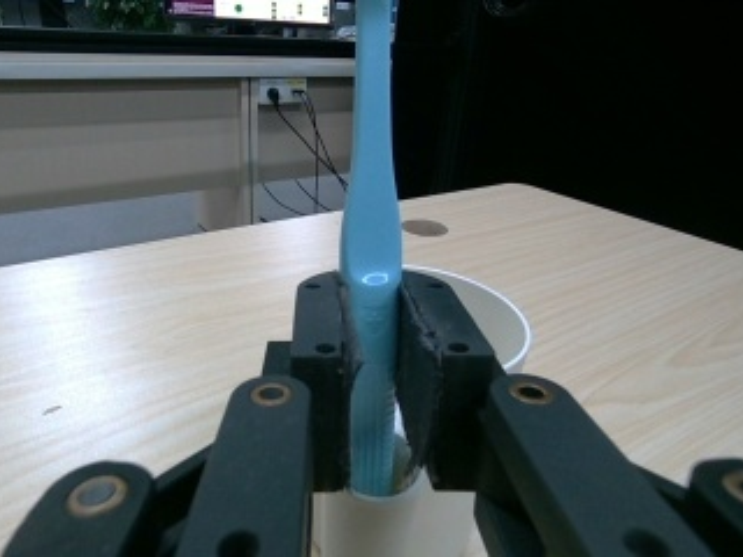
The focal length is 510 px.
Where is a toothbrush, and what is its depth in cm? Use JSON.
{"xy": [368, 221], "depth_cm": 9.2}
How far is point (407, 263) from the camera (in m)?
0.43
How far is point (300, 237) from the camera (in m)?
0.48
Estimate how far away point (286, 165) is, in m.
1.68
